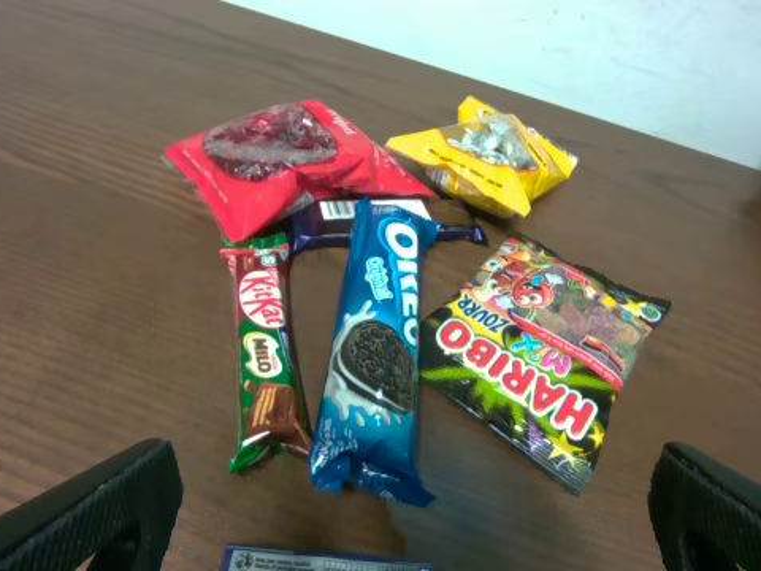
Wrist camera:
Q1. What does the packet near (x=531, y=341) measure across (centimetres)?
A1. 11.2 cm.

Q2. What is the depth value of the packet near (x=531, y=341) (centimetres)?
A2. 29.6 cm.

